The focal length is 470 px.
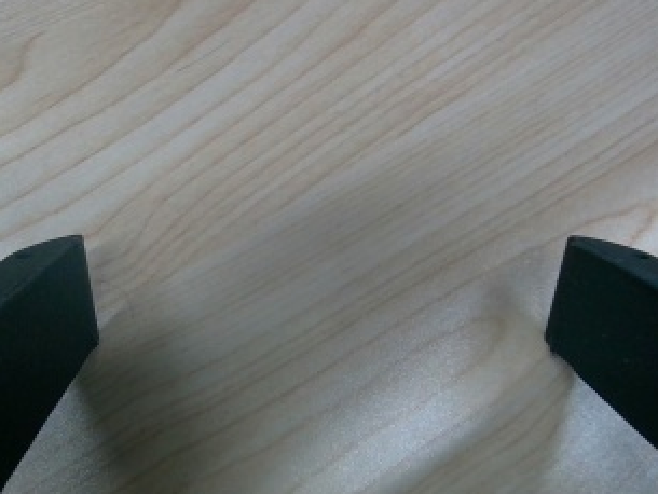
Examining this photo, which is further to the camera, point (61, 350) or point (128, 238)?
point (128, 238)

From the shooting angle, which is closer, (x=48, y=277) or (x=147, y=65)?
(x=48, y=277)

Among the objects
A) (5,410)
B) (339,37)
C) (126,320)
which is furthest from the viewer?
(339,37)

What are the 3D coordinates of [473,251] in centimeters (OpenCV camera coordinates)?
(3.2, 0.1, 10.7)

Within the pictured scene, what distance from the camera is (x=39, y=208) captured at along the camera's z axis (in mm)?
100

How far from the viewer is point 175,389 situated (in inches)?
3.44

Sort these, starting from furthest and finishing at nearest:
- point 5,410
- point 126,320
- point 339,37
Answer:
point 339,37
point 126,320
point 5,410

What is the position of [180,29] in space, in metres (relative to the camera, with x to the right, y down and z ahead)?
(-0.042, -0.061, 0.128)

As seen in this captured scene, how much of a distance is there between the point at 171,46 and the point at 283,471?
0.362 feet

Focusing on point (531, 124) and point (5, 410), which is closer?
point (5, 410)

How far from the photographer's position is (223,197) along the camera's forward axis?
0.11m

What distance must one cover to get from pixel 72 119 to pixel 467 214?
0.10 metres

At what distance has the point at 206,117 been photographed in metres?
0.12

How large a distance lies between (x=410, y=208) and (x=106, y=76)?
0.280 feet

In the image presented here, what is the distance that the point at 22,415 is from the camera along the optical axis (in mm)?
62

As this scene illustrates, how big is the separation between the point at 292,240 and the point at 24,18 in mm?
102

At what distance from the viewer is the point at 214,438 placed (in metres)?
0.08

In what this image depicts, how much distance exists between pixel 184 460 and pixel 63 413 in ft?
0.08

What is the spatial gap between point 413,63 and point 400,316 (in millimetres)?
73

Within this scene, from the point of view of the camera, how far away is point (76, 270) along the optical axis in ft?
0.25

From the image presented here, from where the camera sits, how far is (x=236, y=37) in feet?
0.42

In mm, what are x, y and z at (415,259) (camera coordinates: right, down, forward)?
(19, 3, 105)

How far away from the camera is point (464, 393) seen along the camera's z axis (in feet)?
0.31
